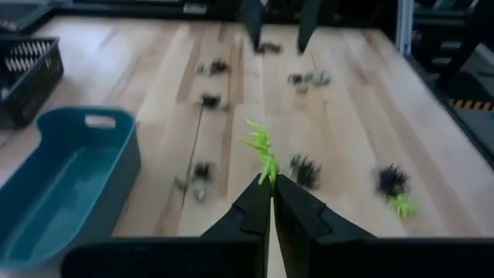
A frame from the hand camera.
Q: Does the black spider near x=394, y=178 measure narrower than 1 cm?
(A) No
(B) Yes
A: A
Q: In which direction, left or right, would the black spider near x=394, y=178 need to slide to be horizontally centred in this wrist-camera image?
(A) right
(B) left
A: B
